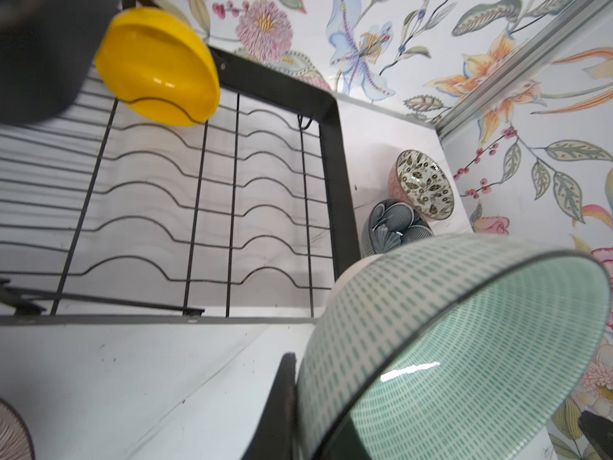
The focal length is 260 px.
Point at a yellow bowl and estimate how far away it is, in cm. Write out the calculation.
Location: (154, 59)
Edge pixels: (133, 109), (190, 28)
Apparent size = √((190 - 133)² + (109 - 28)²) = 99 px
Real size ≈ 10.4 cm
Distance = focal length × real size / apparent size = 260 × 10.4 / 99 = 27.3 cm
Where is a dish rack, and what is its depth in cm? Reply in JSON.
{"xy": [105, 213], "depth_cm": 22.8}
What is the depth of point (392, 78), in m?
0.53
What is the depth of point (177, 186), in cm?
26.3
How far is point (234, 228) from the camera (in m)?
0.27
